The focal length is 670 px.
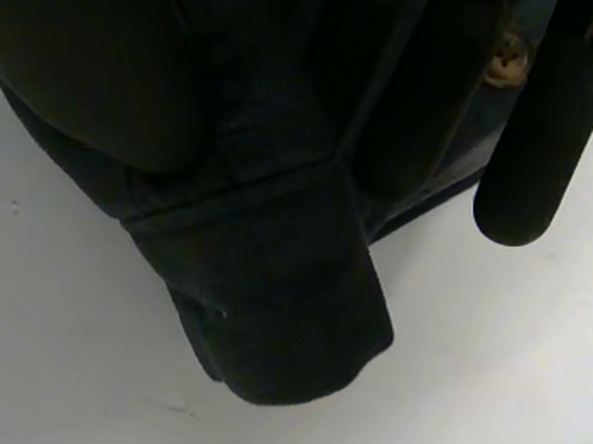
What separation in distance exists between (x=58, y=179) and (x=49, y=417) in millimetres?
52

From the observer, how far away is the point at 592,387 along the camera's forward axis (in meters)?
0.19

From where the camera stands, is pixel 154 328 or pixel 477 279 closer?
pixel 154 328

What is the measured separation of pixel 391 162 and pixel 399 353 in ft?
0.19

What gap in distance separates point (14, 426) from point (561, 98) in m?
0.13

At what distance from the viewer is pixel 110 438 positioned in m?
0.15

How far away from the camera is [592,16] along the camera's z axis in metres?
0.12

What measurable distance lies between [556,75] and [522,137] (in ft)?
0.04

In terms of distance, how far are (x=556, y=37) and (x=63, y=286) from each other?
115mm

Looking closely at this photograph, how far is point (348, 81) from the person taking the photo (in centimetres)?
14.0

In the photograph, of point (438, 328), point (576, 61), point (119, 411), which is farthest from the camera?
point (438, 328)

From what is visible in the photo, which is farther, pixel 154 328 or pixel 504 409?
pixel 504 409

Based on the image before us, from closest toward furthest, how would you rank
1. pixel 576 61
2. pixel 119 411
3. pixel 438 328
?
pixel 576 61
pixel 119 411
pixel 438 328

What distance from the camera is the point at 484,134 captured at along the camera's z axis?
0.18 meters

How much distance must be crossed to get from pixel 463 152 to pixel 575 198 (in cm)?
5.1

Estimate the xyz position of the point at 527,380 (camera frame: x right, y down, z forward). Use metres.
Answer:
(0.065, 0.045, 0.186)

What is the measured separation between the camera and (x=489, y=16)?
0.13 metres

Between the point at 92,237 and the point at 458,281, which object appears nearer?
the point at 92,237

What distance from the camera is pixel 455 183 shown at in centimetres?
18.8

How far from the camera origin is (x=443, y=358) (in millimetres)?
177

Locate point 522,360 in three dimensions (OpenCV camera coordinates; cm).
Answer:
(6.4, 3.9, 18.6)

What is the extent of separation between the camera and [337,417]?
0.16 meters

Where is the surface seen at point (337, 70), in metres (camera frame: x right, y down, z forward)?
(0.009, -0.032, 0.139)
